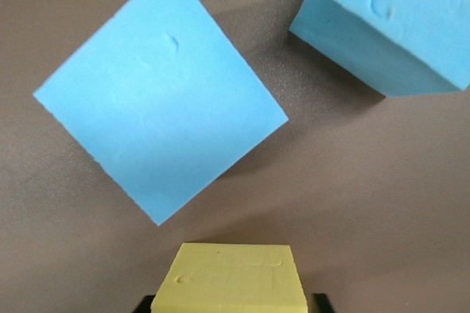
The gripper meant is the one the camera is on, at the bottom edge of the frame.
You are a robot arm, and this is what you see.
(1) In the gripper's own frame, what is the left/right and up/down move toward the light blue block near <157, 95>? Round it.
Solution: Left 0.02 meters, then up 0.10 meters
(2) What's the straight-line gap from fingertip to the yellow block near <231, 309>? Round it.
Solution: Roughly 0.05 meters
